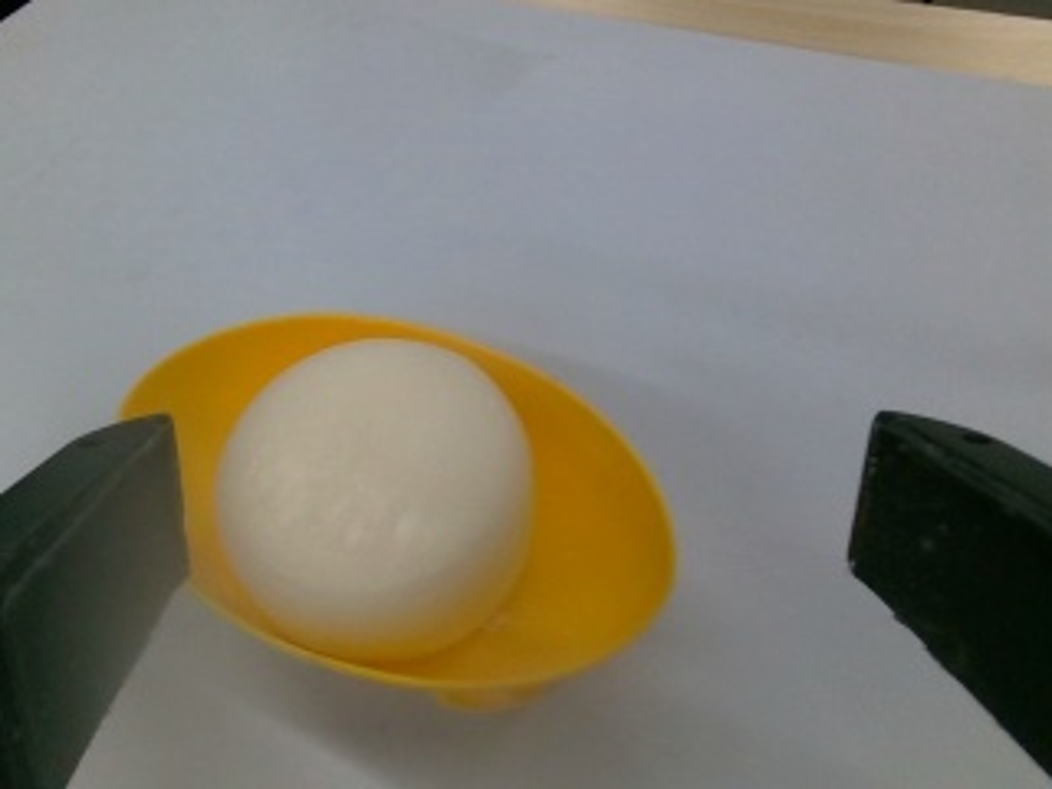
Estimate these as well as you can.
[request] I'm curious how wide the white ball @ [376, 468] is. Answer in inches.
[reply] 2.5 inches
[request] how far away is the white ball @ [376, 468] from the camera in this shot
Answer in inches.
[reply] 5.5 inches
